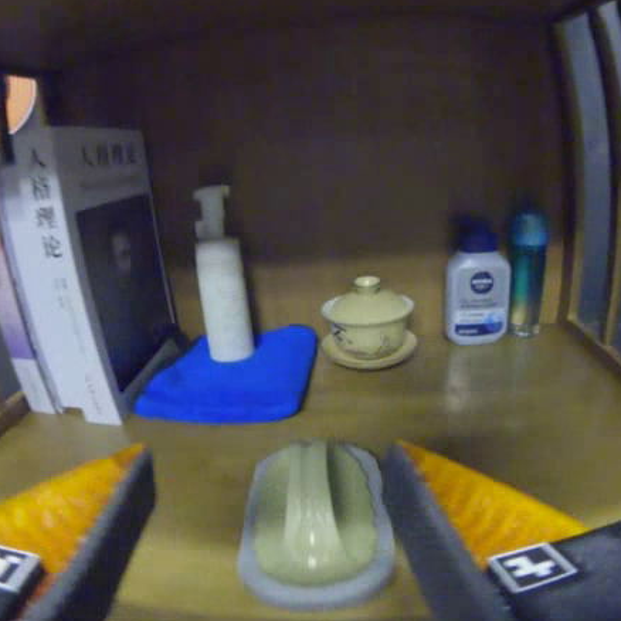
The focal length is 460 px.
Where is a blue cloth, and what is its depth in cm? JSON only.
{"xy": [200, 392], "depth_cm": 35.3}
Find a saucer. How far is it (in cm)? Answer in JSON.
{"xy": [332, 346], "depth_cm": 42.4}
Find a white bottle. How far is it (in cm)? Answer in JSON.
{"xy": [219, 250], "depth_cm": 41.6}
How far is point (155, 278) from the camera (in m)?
0.445
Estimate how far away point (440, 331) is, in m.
0.455
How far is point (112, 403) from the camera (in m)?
0.337
